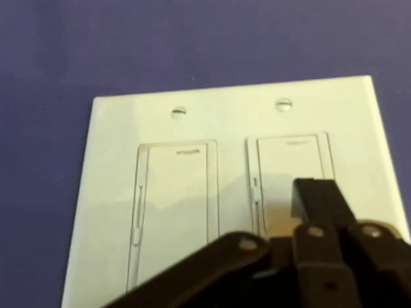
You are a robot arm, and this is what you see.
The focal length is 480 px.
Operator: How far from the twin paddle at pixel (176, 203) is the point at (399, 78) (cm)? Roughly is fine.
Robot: 12 centimetres.
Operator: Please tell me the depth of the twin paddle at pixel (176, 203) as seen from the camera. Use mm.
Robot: 195 millimetres.
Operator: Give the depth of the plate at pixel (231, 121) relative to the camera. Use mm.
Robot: 212 millimetres.
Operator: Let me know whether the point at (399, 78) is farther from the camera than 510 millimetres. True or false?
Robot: False.
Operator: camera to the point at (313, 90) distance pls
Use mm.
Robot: 216 millimetres.
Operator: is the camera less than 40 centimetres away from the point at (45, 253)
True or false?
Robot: True.
